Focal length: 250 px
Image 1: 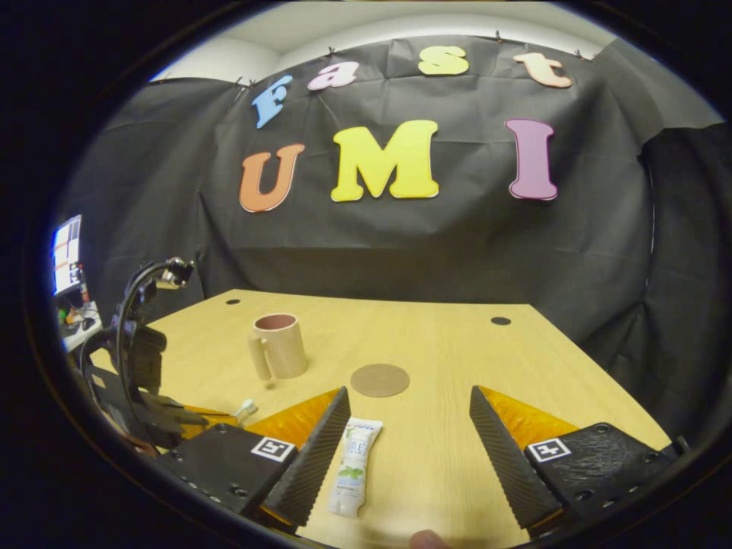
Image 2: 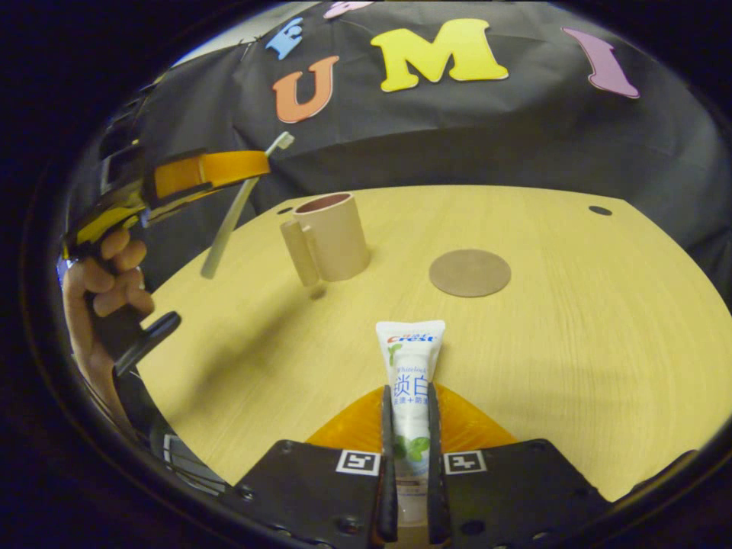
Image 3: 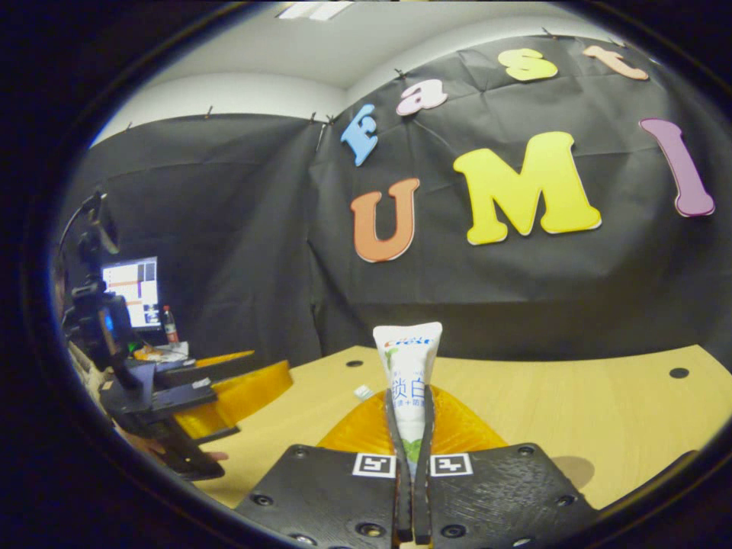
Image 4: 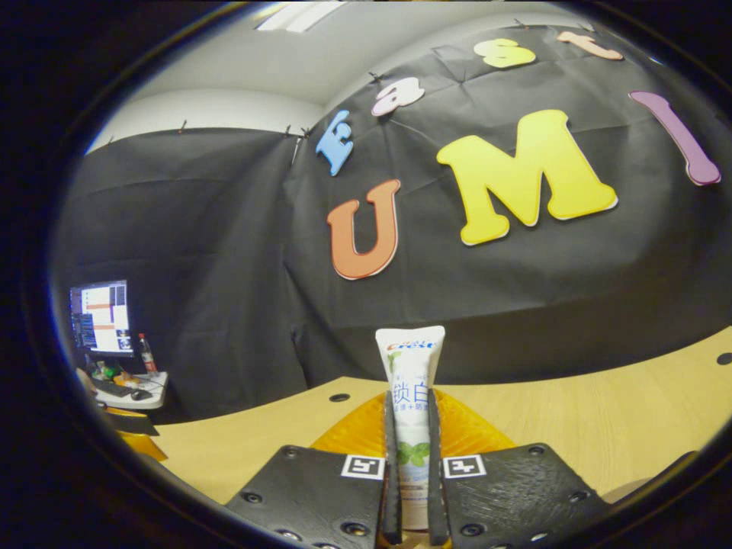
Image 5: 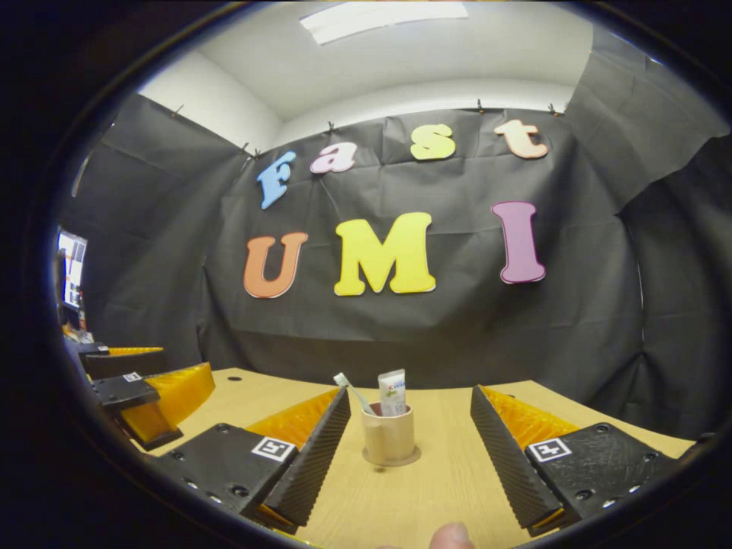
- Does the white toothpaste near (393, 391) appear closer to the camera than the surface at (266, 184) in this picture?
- yep
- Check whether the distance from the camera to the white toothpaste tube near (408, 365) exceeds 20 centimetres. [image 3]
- nope
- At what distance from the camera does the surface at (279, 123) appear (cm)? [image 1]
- 88 centimetres or so.
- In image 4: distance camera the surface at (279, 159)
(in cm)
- About 128 centimetres from the camera.
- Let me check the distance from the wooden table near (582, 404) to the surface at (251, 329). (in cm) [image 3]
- Approximately 121 centimetres.
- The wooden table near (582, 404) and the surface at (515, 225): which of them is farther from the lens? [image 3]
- Probably the surface at (515, 225).
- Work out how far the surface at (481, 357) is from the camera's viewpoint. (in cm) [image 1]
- That's 39 centimetres.
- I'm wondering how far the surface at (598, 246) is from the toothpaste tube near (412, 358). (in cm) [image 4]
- I get 45 centimetres.
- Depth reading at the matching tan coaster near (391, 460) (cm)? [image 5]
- The matching tan coaster near (391, 460) sits about 27 centimetres away.
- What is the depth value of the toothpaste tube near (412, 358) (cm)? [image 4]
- About 14 centimetres from the camera.
